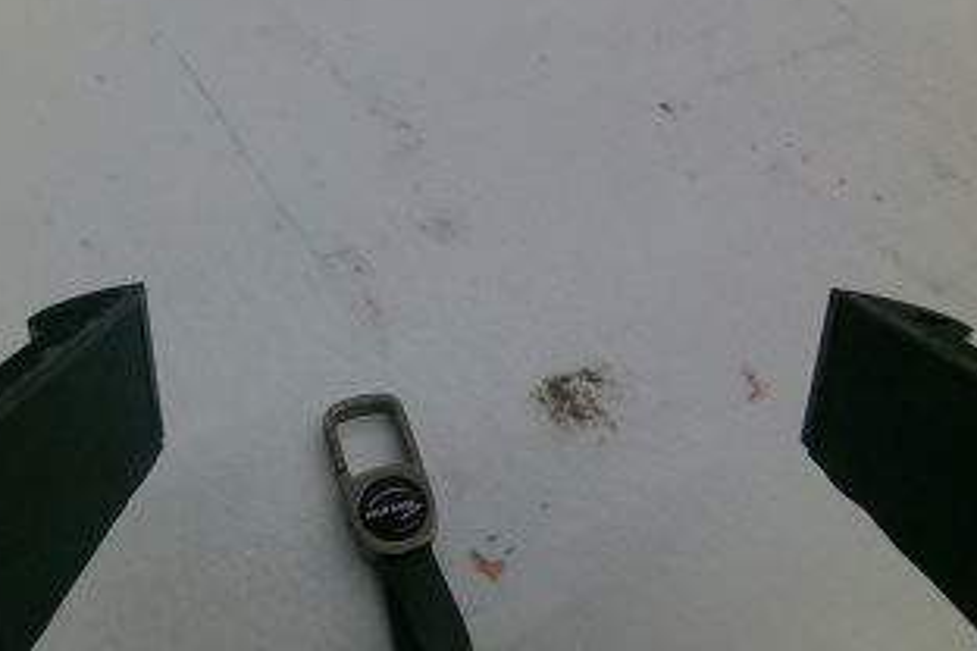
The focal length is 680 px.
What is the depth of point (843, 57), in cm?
33.5
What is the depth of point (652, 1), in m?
0.354
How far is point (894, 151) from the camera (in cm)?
28.5
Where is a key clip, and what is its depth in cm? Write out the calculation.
Position in the image: (386, 492)
Endpoints: (341, 487), (421, 461)
Size in the image = √((421 - 341)² + (487 - 461)²) = 84 px
Actual size ≈ 2.1 cm
Distance from the camera = focal length × actual size / size in the image = 680 × 2.1 / 84 = 17.0 cm
